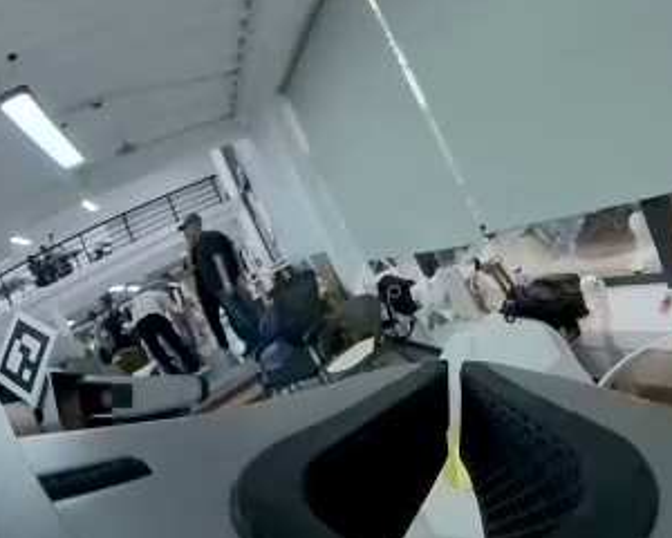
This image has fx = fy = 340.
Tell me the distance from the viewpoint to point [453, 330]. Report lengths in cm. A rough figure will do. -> Depth: 192 cm.
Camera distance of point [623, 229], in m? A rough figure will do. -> I'd estimate 1.27 m.
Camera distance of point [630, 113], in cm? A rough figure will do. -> Approximately 68 cm.
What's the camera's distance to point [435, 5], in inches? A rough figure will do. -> About 45 in.
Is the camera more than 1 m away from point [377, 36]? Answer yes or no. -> yes
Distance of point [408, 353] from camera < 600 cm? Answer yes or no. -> yes
